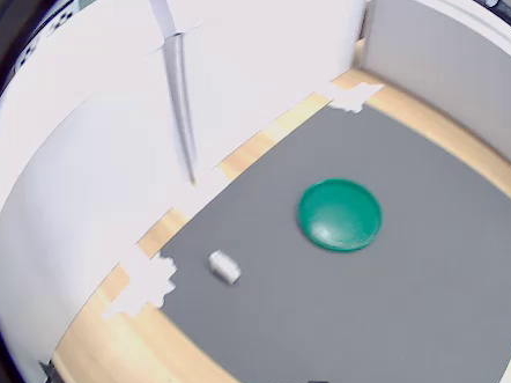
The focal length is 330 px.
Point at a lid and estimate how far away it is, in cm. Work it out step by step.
Location: (341, 215)
Endpoints: (298, 215), (383, 215)
Apparent size = 383 - 298 = 85 px
Real size ~ 8.6 cm
Depth = focal length * real size / apparent size = 330 * 8.6 / 85 = 33.4 cm
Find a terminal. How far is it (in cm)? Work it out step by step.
Location: (224, 267)
Endpoints: (209, 255), (238, 278)
Apparent size = sqrt((238 - 209)**2 + (278 - 255)**2) = 37 px
Real size ~ 3.2 cm
Depth = focal length * real size / apparent size = 330 * 3.2 / 37 = 28.5 cm
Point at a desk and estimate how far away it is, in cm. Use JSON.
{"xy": [158, 377], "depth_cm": 22.7}
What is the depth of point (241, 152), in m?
0.379
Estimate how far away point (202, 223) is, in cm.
32.1
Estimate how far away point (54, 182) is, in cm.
15.9
